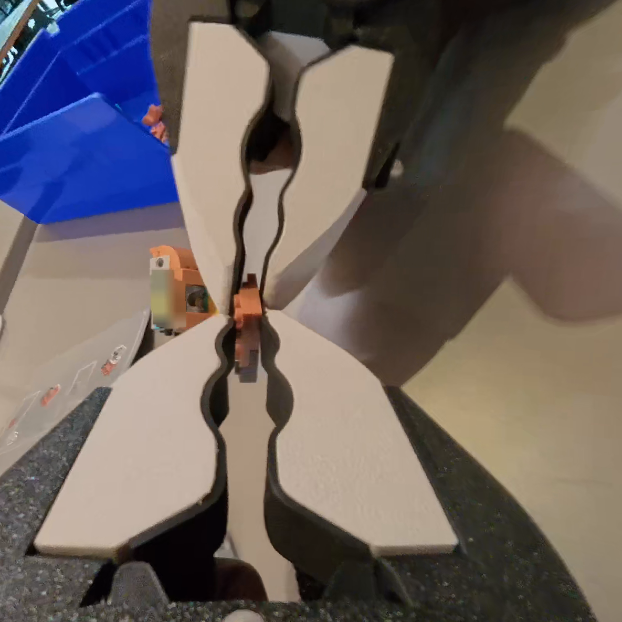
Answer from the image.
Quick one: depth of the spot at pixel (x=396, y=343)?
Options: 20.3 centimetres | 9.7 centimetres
20.3 centimetres
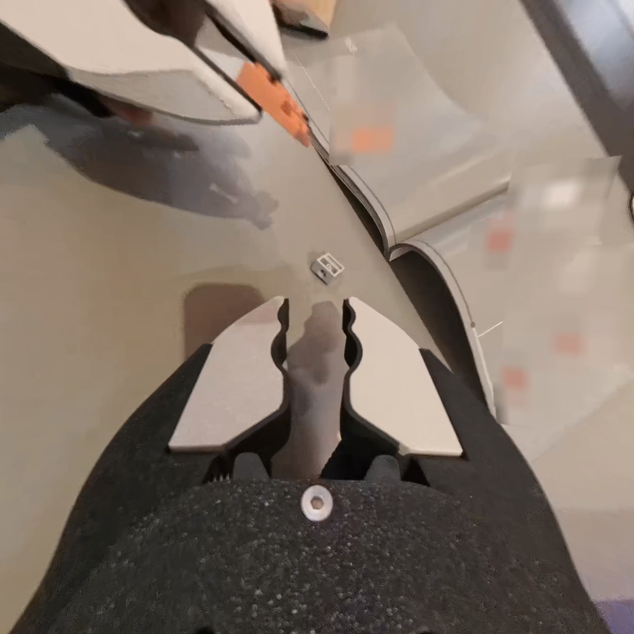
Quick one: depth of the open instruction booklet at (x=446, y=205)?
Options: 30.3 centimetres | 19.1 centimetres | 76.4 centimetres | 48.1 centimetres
19.1 centimetres
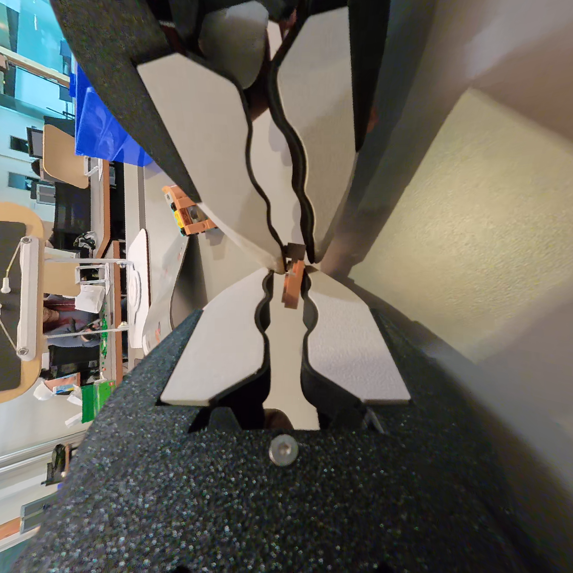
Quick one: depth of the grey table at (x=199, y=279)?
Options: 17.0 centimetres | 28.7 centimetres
28.7 centimetres
